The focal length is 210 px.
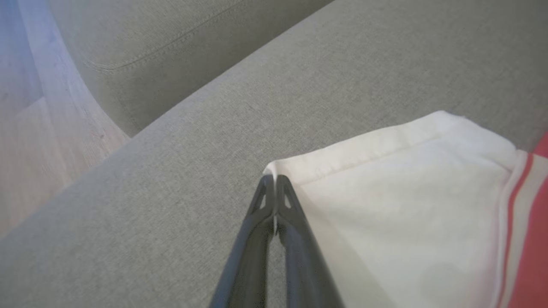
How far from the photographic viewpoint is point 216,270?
0.379 ft

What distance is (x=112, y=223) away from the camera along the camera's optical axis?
13.8 cm

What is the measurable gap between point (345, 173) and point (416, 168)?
41mm

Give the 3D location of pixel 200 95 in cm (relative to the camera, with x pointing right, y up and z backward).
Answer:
(-6.3, 5.8, -17.8)

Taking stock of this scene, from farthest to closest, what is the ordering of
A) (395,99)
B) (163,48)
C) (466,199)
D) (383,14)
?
(163,48)
(383,14)
(395,99)
(466,199)

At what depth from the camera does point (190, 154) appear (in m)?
0.151

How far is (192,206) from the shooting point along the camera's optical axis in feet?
0.438

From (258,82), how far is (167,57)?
0.178 metres

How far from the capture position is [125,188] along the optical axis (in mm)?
148

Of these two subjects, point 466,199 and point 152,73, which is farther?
point 152,73

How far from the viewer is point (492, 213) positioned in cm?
10.7

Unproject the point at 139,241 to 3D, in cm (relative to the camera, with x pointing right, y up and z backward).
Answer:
(-8.5, -5.0, -12.9)

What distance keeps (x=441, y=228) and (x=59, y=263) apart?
9.33 inches

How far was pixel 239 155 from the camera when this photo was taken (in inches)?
5.66

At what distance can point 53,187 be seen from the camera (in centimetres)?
57.8

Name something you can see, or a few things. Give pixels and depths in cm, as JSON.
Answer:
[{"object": "jersey", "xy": [407, 214], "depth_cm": 11.5}]

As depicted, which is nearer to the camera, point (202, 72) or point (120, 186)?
point (120, 186)

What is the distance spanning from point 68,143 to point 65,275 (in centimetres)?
72.7
